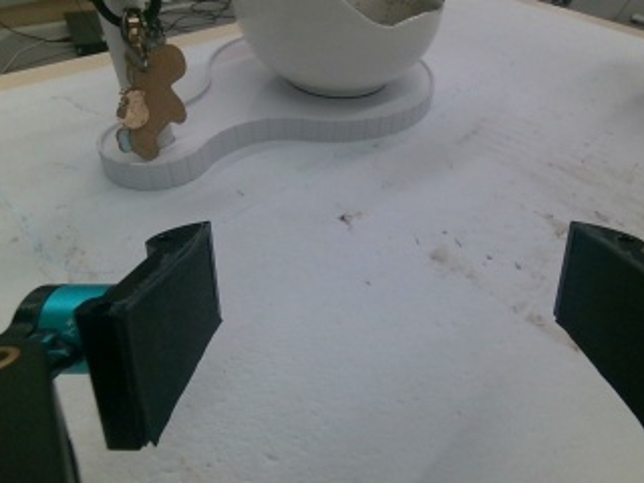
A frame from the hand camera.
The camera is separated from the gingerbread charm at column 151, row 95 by 21.3 cm.
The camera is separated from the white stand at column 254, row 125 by 26.7 cm.
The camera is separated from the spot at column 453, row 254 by 20.9 cm.
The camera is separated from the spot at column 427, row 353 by 16.8 cm.
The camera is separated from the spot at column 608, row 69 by 41.9 cm.
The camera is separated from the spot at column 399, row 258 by 20.5 cm.
